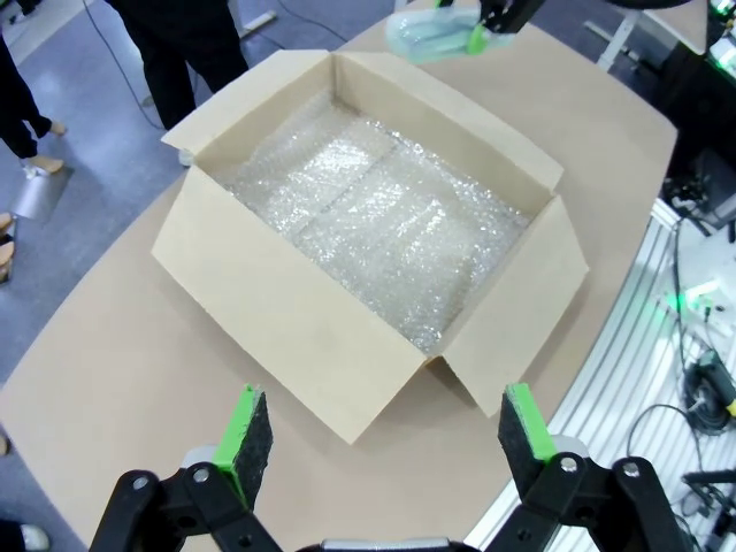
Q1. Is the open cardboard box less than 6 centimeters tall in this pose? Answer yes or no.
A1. No

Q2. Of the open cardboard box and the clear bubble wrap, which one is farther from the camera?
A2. The clear bubble wrap

